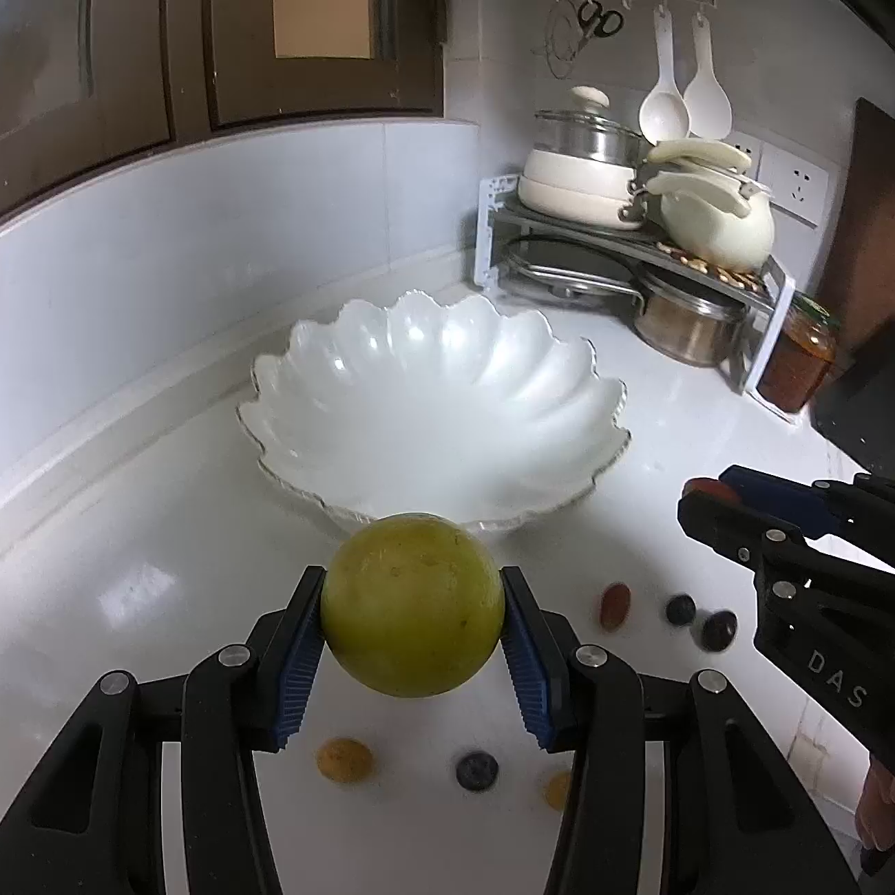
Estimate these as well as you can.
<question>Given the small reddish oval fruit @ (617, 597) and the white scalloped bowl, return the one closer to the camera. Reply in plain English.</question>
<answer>It's the small reddish oval fruit.</answer>
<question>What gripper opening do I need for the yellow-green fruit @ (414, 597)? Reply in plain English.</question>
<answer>My estimate is 43 millimeters.</answer>
